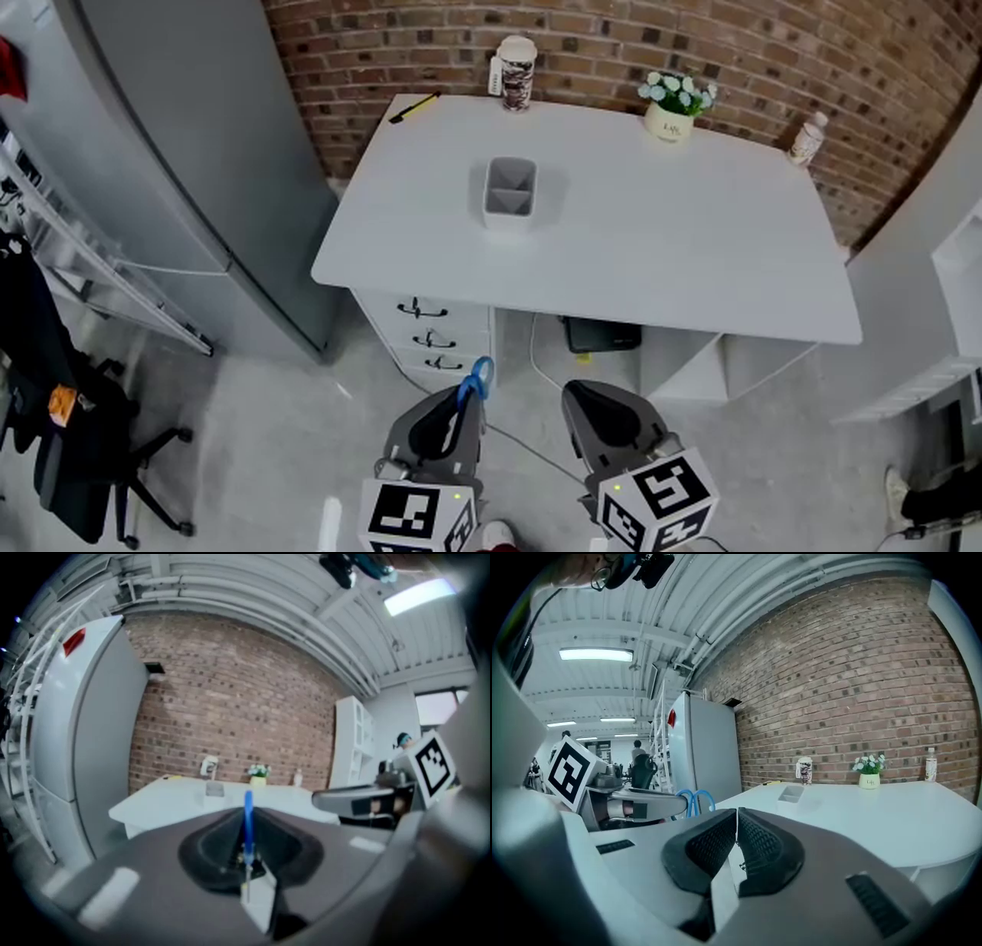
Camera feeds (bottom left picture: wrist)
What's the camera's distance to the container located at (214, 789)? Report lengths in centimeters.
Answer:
49.0 cm.
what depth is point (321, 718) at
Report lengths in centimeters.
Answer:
126.8 cm.
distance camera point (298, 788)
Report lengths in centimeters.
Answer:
99.6 cm.
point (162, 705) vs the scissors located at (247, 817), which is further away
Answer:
Point (162, 705).
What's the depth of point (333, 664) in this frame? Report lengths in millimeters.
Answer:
1266 mm.
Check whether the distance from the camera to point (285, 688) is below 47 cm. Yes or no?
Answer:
No.
